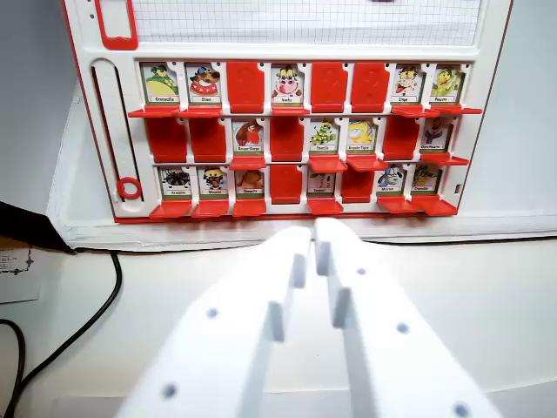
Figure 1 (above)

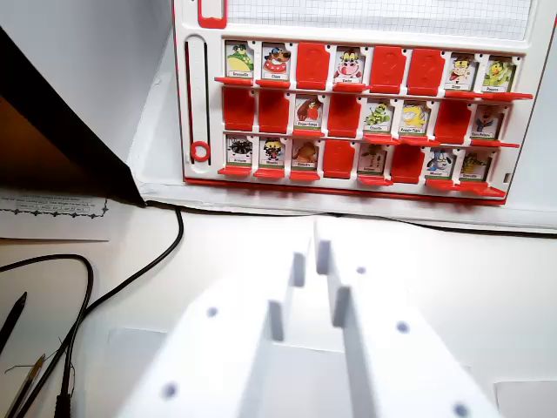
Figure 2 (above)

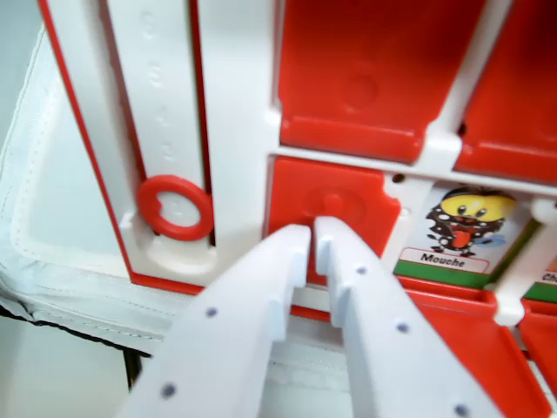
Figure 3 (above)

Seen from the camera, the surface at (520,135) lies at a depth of 5.2 centimetres.
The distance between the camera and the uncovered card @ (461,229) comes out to 7.3 centimetres.
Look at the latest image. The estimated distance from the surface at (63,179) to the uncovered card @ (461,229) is 12.9 centimetres.
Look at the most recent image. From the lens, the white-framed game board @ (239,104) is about 5.6 centimetres away.
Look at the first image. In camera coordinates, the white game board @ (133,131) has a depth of 23.7 centimetres.
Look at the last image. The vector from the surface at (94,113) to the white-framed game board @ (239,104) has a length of 3.1 centimetres.
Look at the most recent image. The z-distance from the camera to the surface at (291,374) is 9.9 centimetres.
